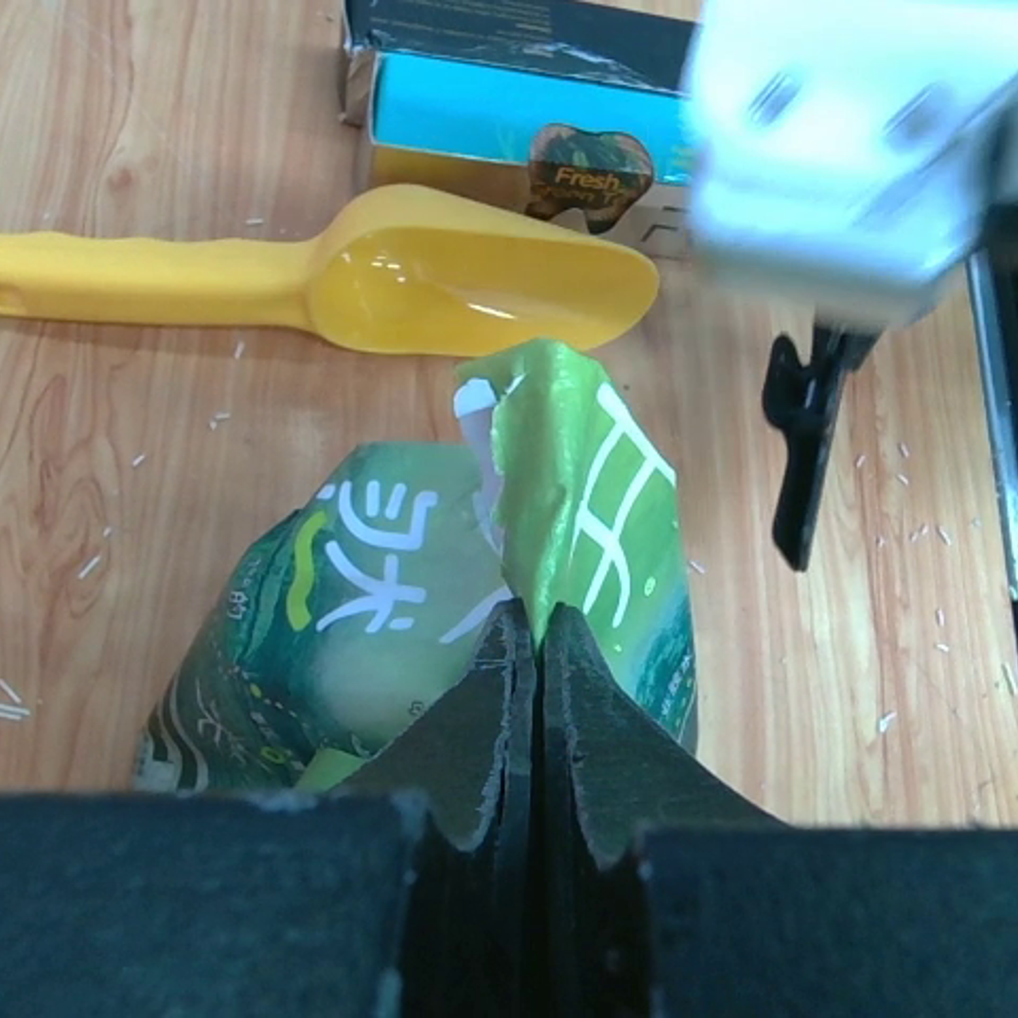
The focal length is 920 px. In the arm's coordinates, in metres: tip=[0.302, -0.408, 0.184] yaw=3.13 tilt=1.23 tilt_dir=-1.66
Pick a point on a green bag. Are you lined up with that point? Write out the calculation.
Green bag: pixel (353, 626)
Where the gripper would land if lowered straight down: (537, 625)
Gap right in the image ~ -0.029 m
Gap up in the image ~ 0.004 m
Image right, in the arm's axes = (cos(yaw), sin(yaw)) = (cos(3.13), sin(3.13)) = (-1.000, 0.012)
Image up, in the arm's axes = (-sin(yaw), cos(yaw)) = (-0.012, -1.000)
Move = gap right * image right + gap up * image up = -0.029 * (-1.000, 0.012) + 0.004 * (-0.012, -1.000) = (0.029, -0.004) m
Target = tip + move = (0.302, -0.408) + (0.029, -0.004) = (0.331, -0.412) m
Length of the move = sqrt(0.029**2 + (-0.004)**2) = 0.029 m
Lined up (within 0.02 m)? 0.029 >= 0.02, so no
